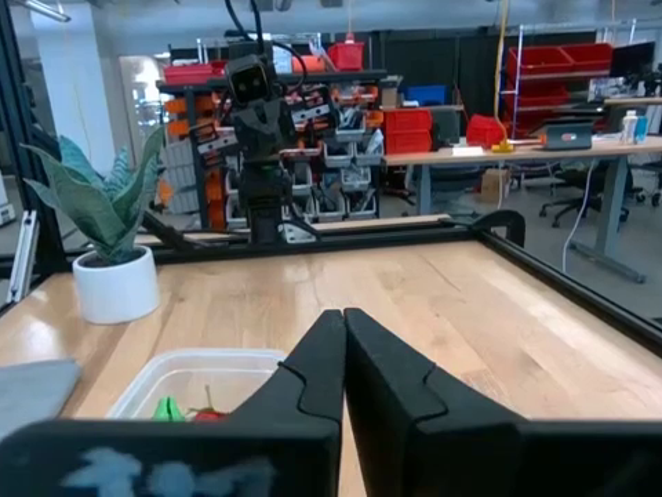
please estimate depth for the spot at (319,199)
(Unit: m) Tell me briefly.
Roughly 2.41 metres.
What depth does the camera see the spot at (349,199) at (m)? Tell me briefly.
About 2.37 metres.
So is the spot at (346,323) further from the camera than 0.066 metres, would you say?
yes
